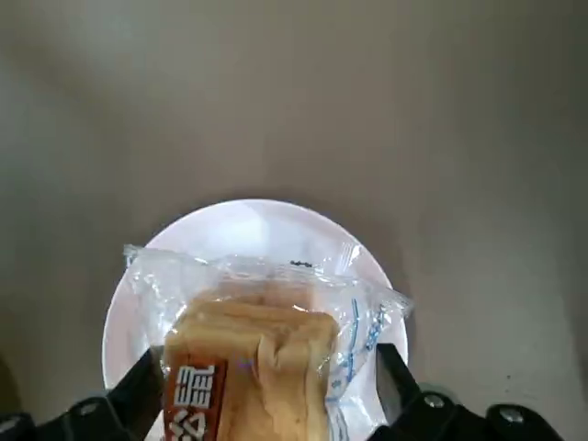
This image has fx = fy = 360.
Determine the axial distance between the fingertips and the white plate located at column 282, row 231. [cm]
7.9cm
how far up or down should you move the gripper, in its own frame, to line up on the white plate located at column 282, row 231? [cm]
up by 3.9cm
